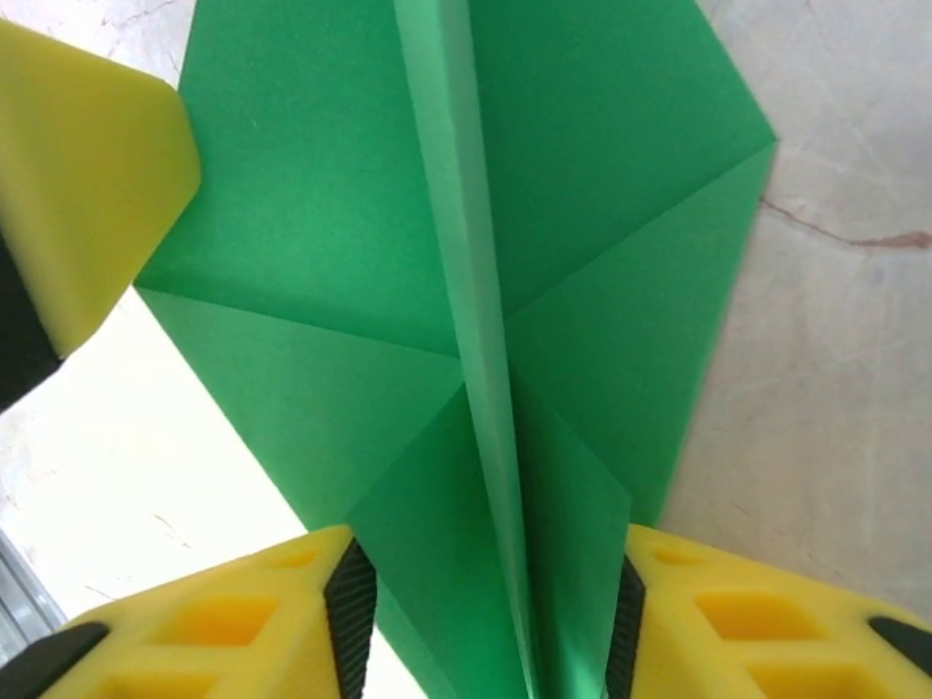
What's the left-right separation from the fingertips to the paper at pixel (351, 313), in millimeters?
Around 20 mm to the left.
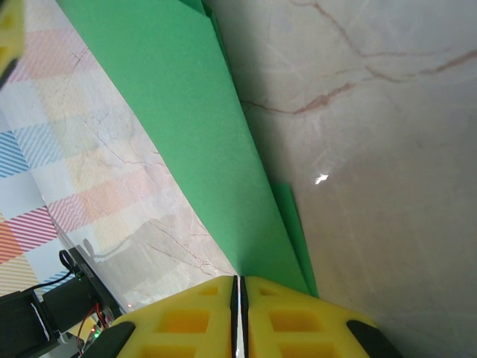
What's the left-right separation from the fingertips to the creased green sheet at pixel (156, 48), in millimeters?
Around 22 mm to the left.
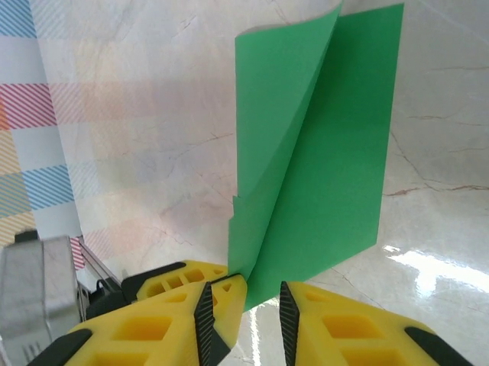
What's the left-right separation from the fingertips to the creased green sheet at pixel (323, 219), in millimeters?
Around 41 mm to the right.
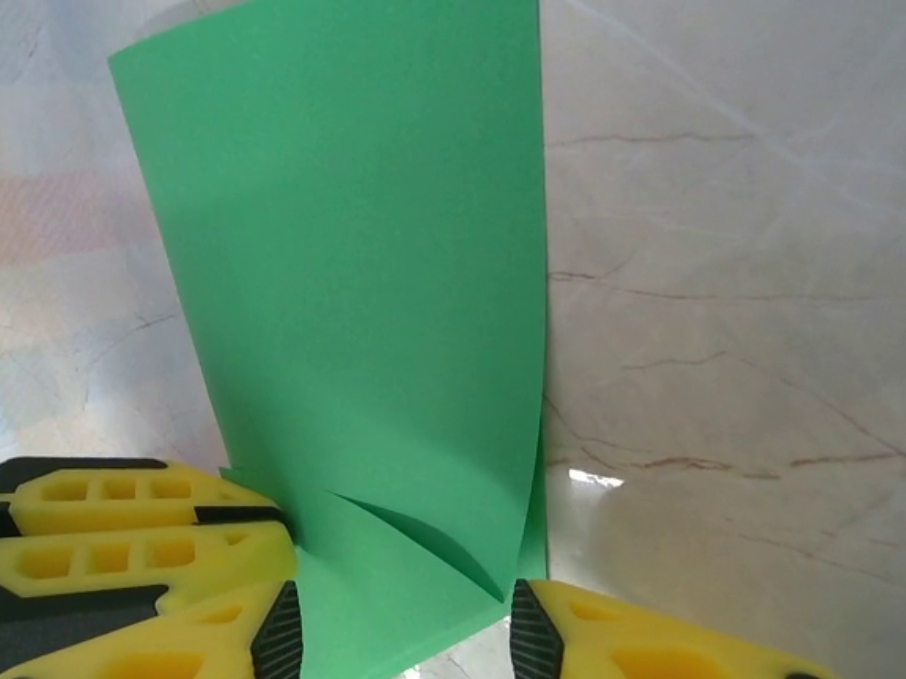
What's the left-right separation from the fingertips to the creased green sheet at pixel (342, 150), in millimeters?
Around 11 mm to the left.
